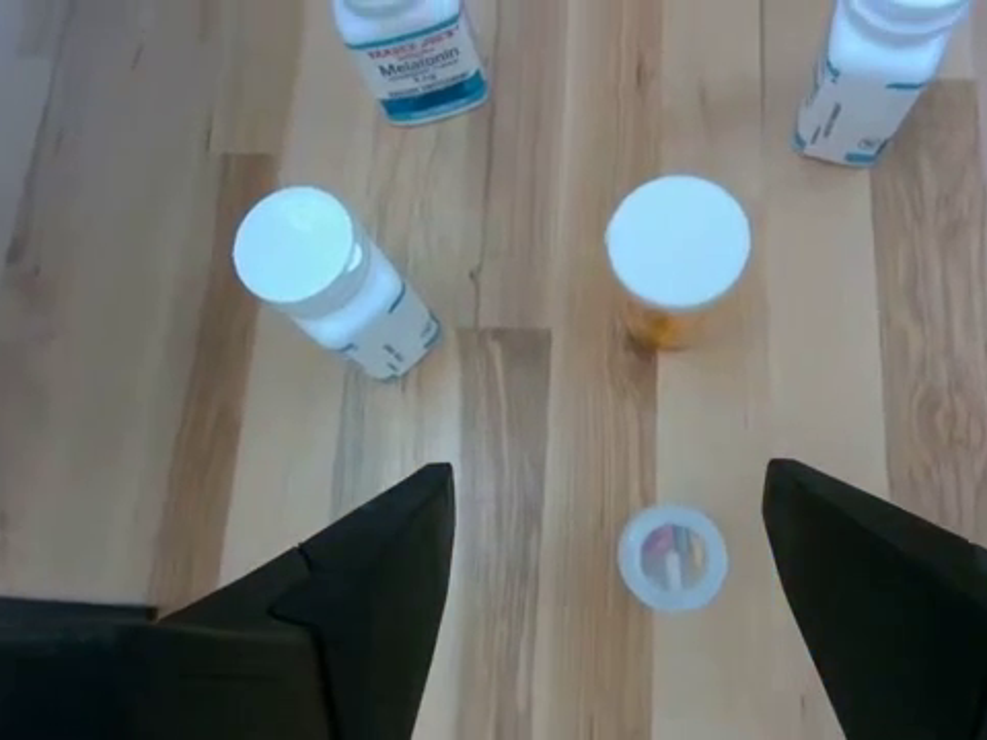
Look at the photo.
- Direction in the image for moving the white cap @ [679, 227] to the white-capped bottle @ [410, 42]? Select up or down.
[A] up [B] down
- A
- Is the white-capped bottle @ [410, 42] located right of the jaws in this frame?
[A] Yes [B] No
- B
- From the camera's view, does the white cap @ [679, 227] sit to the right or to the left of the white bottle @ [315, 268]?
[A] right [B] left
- A
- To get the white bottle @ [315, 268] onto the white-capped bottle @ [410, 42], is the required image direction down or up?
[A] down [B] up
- B
